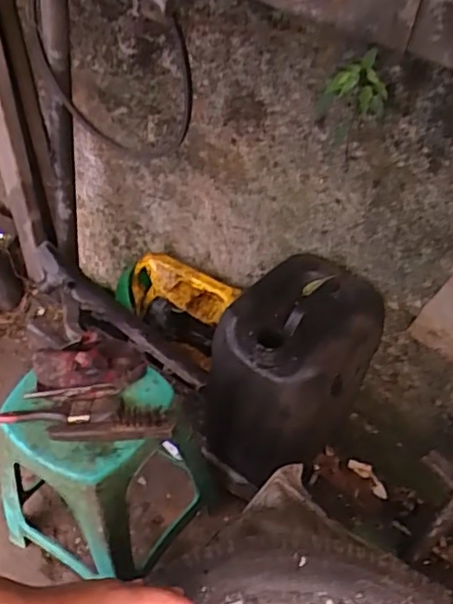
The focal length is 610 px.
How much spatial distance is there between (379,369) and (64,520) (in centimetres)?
74.8

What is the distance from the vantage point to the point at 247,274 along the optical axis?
50.53 inches

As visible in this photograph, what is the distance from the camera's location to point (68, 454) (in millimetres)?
922

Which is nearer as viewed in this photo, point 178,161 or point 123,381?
point 123,381

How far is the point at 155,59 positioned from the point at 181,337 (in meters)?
0.60

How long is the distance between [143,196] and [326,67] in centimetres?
53.5

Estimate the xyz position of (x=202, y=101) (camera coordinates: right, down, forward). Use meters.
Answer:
(-0.042, -0.346, 1.099)

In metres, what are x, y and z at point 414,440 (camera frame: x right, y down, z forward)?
(0.393, 0.290, 1.260)

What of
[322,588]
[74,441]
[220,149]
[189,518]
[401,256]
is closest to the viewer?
[322,588]

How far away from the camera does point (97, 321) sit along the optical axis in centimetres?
133.7

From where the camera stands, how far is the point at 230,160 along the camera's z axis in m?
1.13

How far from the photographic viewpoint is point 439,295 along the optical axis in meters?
1.02

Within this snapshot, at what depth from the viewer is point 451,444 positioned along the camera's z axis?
1.19 meters

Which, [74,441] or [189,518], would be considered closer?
[74,441]

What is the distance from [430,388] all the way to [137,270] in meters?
0.66

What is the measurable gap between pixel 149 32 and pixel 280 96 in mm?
240

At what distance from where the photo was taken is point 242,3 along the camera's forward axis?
887 millimetres

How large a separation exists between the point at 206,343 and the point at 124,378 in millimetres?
477

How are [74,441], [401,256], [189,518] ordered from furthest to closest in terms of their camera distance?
[189,518] → [401,256] → [74,441]

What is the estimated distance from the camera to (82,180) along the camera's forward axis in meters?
1.38

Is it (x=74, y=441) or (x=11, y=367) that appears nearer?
(x=74, y=441)

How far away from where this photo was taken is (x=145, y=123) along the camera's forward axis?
3.875 feet

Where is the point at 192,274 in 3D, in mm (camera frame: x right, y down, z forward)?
(-71, -56, 1281)
